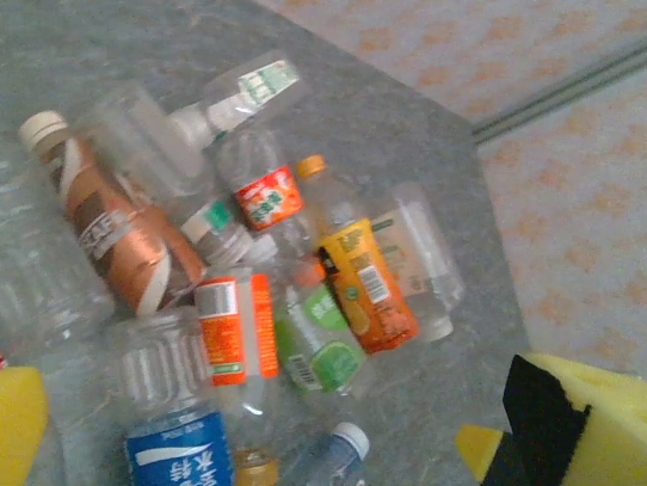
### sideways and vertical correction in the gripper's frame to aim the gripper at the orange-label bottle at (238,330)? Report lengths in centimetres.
Left 2.5 cm, down 15.4 cm.

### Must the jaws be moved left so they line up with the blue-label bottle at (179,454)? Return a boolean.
True

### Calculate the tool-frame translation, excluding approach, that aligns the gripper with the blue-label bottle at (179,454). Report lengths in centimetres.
Left 5.5 cm, down 18.0 cm.

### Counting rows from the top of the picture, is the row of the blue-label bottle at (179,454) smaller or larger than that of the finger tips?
Larger.

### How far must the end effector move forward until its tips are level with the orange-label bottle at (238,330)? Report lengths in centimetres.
19.4 cm.

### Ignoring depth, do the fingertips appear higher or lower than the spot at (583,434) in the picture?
Higher.

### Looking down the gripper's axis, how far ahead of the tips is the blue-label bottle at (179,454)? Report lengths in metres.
0.114 m.

